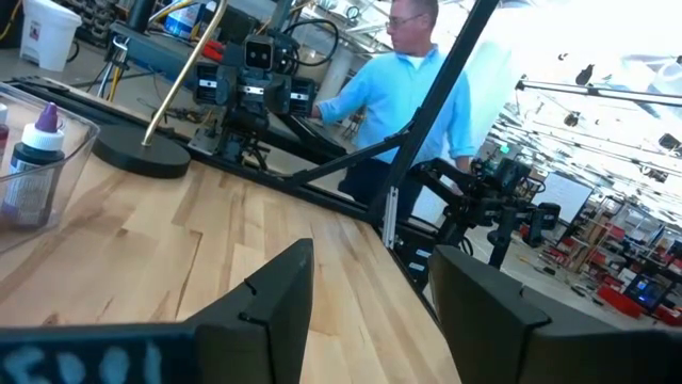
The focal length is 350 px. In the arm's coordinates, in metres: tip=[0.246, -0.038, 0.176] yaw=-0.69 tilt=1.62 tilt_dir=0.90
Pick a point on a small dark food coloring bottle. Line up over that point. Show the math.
Small dark food coloring bottle: at (27, 204)
Where the gripper would land: below the image
Offset right in the image ≈ -0.226 m
Offset up in the image ≈ 0.165 m
Image right, in the arm's axes = (cos(yaw), sin(yaw)) = (cos(-0.69), sin(-0.69)) = (0.771, -0.637)
Image up, in the arm's axes = (-sin(yaw), cos(yaw)) = (0.637, 0.771)
Move = offset right × image right + offset up × image up = -0.226 × (0.771, -0.637) + 0.165 × (0.637, 0.771) = (-0.069, 0.271) m
New position = tip + move = (0.246, -0.038) + (-0.069, 0.271) = (0.177, 0.233) m
Length of the move = √((-0.069)² + 0.271²) = 0.280 m
Lined up before the move (within 0.02 m)? 0.280 ≥ 0.02, so no
